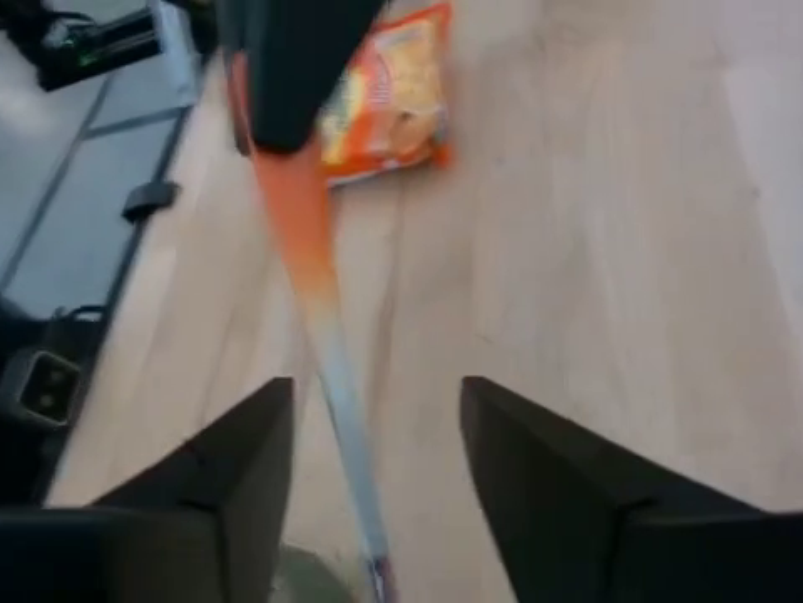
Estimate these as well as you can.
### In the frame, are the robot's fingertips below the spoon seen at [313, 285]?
Yes.

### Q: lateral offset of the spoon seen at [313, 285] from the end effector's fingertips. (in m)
0.013 m left, roughly.

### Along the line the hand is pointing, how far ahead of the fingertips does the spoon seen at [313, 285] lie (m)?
0.010 m ahead.

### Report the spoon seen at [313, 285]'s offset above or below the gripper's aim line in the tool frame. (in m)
Approximately 0.020 m up.

